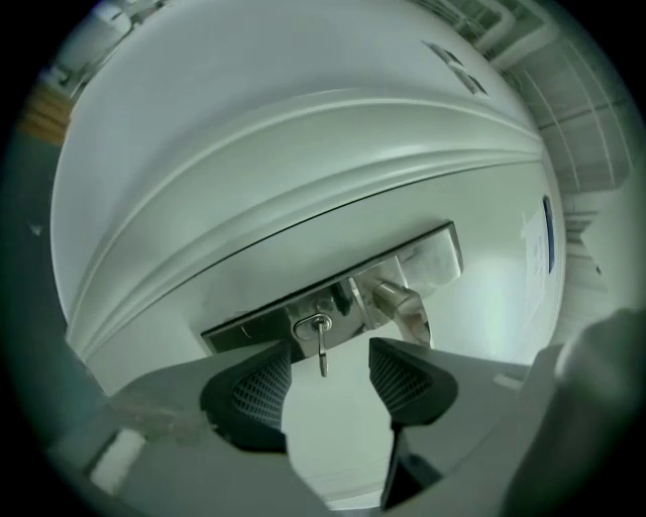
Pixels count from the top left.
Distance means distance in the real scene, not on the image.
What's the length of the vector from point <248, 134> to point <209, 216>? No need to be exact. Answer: about 82 millimeters
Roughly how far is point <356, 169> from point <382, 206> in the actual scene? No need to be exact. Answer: about 45 millimeters
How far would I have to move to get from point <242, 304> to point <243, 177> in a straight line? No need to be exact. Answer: about 117 millimeters
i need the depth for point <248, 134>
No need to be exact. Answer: about 105 millimeters
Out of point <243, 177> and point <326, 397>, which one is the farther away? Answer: point <326, 397>
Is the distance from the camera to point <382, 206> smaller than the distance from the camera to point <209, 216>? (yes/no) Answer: no
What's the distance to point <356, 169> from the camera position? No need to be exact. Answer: about 133 millimeters
